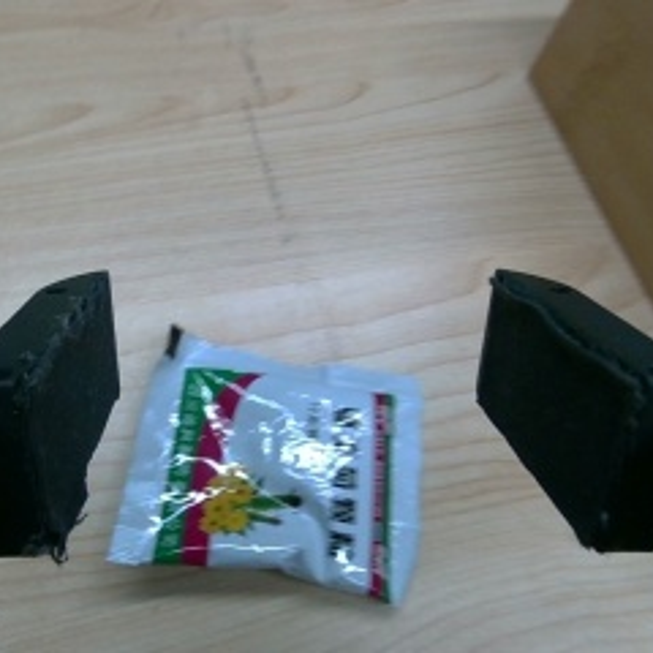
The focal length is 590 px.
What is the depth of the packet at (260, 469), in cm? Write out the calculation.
Real size ~ 7.9 cm
Edges: (138, 443), (417, 503)
Apparent size = sqrt((417 - 138)**2 + (503 - 443)**2) = 285 px
Distance from the camera = focal length * real size / apparent size = 590 * 7.9 / 285 = 16.4 cm
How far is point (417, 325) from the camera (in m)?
0.196
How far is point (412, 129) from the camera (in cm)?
24.1
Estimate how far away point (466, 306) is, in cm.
20.2
